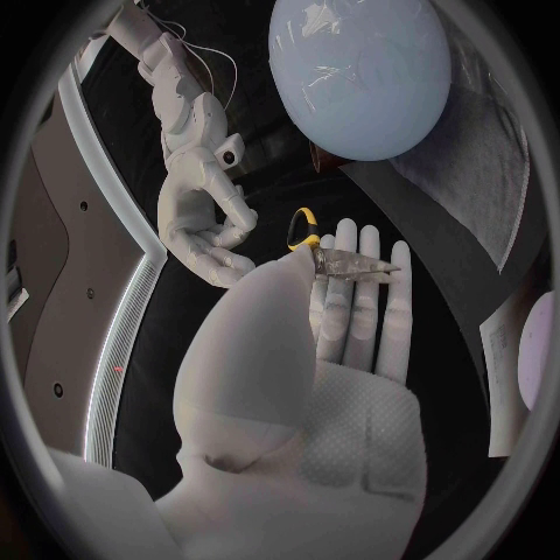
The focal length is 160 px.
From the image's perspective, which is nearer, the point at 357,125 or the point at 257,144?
the point at 357,125

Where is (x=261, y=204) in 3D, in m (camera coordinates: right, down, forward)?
(-0.151, -0.471, 1.178)

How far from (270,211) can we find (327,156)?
0.783 metres

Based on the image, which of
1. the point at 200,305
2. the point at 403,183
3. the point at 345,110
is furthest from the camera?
the point at 200,305

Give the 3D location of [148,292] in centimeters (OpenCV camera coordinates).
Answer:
(-118.1, 8.6, 112.3)

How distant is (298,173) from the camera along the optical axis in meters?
1.129

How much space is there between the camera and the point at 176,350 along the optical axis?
72.5 centimetres

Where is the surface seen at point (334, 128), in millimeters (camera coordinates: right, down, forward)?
(44, -101, 105)

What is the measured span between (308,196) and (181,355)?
3.565 feet

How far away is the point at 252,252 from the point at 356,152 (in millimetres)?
825

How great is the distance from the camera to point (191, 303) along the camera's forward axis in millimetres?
874

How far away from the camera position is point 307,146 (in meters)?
1.030

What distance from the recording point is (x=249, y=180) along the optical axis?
1.165 metres

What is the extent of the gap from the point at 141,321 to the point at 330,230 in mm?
1481

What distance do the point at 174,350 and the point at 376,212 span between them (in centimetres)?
121.8

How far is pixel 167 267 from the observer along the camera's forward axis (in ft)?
4.154

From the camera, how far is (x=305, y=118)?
4.47 inches

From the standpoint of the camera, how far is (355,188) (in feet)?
2.913

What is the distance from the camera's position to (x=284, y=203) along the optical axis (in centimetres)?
106.9

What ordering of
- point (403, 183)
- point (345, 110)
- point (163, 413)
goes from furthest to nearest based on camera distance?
point (163, 413)
point (403, 183)
point (345, 110)

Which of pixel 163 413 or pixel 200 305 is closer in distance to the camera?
pixel 163 413

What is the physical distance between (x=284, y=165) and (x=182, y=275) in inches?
41.07

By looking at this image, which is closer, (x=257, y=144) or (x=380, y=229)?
(x=380, y=229)
